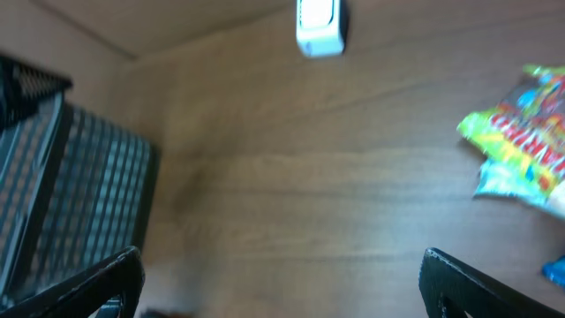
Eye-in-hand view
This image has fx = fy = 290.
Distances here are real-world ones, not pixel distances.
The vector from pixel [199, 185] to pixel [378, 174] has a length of 420 mm.
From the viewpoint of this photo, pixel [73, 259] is 586 mm away.
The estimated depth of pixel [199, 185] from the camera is 694 mm.
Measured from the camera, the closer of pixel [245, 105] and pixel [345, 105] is pixel [345, 105].
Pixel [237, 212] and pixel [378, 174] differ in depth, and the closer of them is pixel [378, 174].
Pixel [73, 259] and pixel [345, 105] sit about 635 mm from each other.
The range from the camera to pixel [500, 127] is 362 mm.
